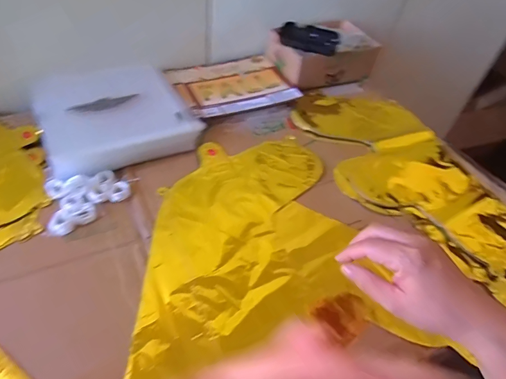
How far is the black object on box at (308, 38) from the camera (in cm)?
66.4
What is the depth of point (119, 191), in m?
0.488
